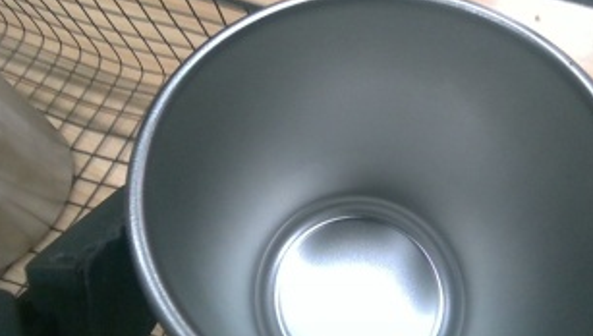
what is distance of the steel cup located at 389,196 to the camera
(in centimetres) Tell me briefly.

It's roughly 11.5 cm from the lens.

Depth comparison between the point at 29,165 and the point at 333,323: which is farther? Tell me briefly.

Farther: the point at 29,165

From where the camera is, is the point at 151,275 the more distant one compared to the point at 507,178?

No

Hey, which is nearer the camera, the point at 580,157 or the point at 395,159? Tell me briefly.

It looks like the point at 580,157 is nearer.

